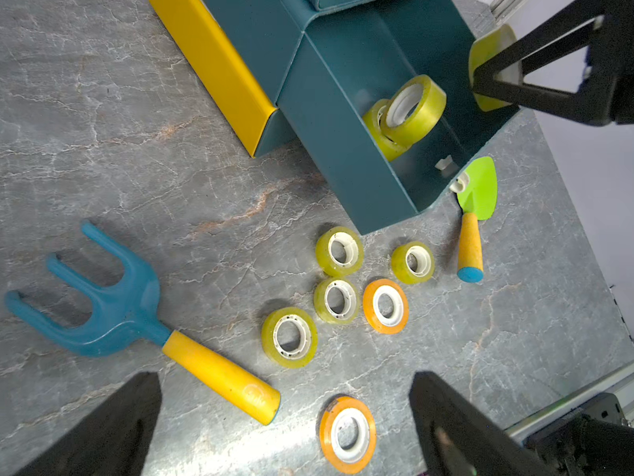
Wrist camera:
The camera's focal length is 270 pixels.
Which way is the toy trowel at (476, 184) from the fingertips, left or right, and how far? Roughly is fine.

The sideways correction needed to align the end effector with the toy trowel at (476, 184) is 29 cm right.

Which way is the yellow strip at (217, 63) from the gripper, left or right?

The side of the gripper that the yellow strip at (217, 63) is on is the left.

Quick check: fingertips to the toy trowel at (476, 184), along the approach axis, how far? Roughly is fine.

Along the gripper's pointing direction, the toy trowel at (476, 184) lies ahead of the fingertips by 32 cm.

how far is the yellow strip at (217, 63) in front of gripper along the direction its pointing
Roughly is fine.

Only counting the approach direction, the yellow strip at (217, 63) is forward of the fingertip plane by 22 cm.

